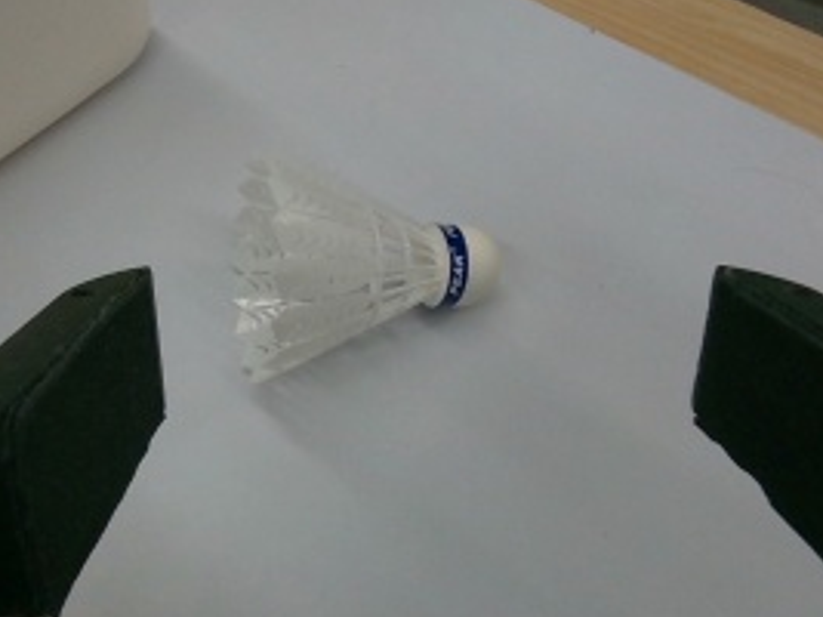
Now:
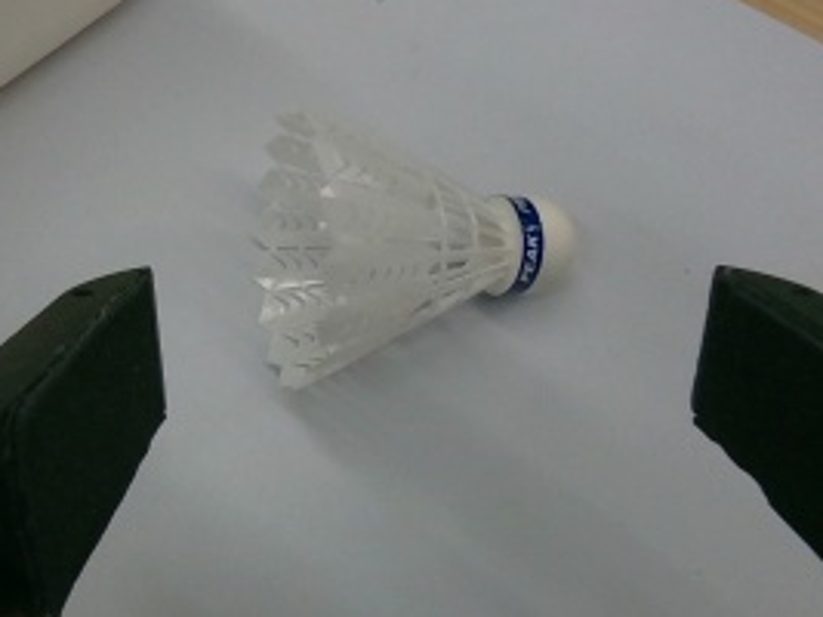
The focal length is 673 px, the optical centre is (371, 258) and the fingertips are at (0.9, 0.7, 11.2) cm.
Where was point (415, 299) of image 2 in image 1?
[360, 309]
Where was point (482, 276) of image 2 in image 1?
[417, 289]
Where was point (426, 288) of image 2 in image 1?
[369, 299]
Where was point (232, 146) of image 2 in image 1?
[213, 190]
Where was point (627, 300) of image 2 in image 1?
[548, 311]
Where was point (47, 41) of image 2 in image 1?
[58, 108]
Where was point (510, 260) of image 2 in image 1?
[440, 276]
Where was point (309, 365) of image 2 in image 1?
[276, 369]
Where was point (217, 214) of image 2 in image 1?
[200, 246]
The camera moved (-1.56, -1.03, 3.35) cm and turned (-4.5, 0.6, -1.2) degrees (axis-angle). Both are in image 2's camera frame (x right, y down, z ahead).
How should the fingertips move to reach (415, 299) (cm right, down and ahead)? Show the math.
Same point in image 1: (360, 309)
Lens distortion: small
Corrected for the turn = (360, 309) rotated by (4.5, -0.6, 1.2) degrees = (352, 256)
Disparity in x = 352 - 415 = -63 px
Pixels from centre = 352 - 371 = -19 px
Depth = (focal length * move right - pixels from centre * move ahead) / disparity = (673 * (-1.56) - (-19) * 3.35) / (-63) = (-1049.88 - (-63.65)) / (-63) = -986.23 / (-63) = 15.7 cm
Right of the camera = (x - centre x) * depth / focal length = (415 - 371) * 15.7 / 673 = 1.0 cm
Down from the camera = (y - centre y) * depth / focal length = (299 - 258) * 15.7 / 673 = 1.0 cm
Offset = (right, down, depth) - fingertips = (1.0, 1.0, 15.7) - (0.9, 0.7, 11.2) = (0.1, 0.3, 4.5) cm
Between the fingers? no
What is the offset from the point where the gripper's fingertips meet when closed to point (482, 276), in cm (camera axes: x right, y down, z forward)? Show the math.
Same point in image 1: (417, 289)
Lens distortion: small
Corrected for the turn = (417, 289) rotated by (4.5, -0.6, 1.2) degrees = (410, 237)
Disparity in x = 410 - 482 = -72 px
Pixels from centre = 410 - 371 = 39 px
Depth = (focal length * move right - pixels from centre * move ahead) / disparity = (673 * (-1.56) - 39 * 3.35) / (-72) = (-1049.88 - 130.65) / (-72) = -1180.53 / (-72) = 16.4 cm
Right of the camera = (x - centre x) * depth / focal length = (482 - 371) * 16.4 / 673 = 2.7 cm
Down from the camera = (y - centre y) * depth / focal length = (276 - 258) * 16.4 / 673 = 0.4 cm
Offset = (right, down, depth) - fingertips = (2.7, 0.4, 16.4) - (0.9, 0.7, 11.2) = (1.8, -0.3, 5.2) cm
Between the fingers? no
